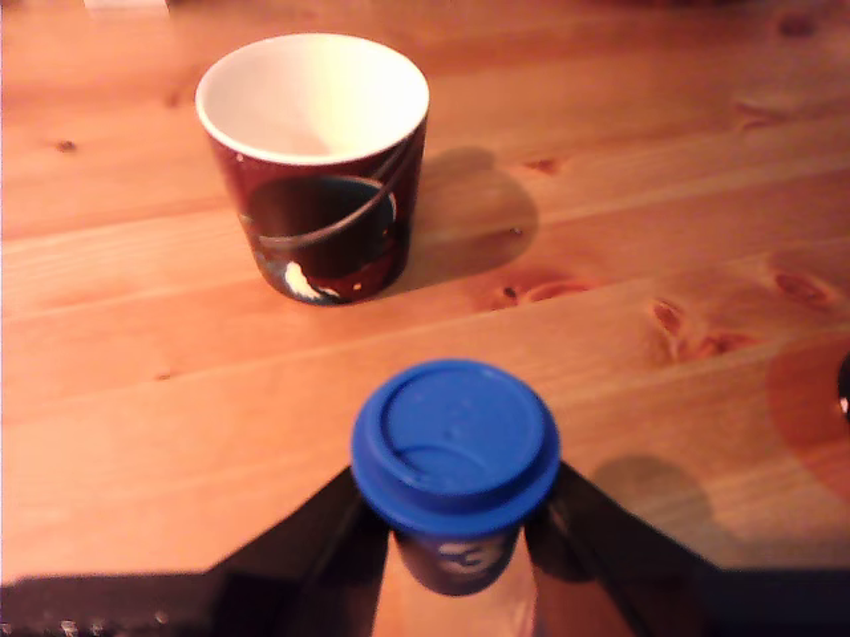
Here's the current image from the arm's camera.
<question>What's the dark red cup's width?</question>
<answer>72 millimetres.</answer>
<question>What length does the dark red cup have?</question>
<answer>107 millimetres.</answer>
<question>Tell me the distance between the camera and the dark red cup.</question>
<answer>270 millimetres.</answer>
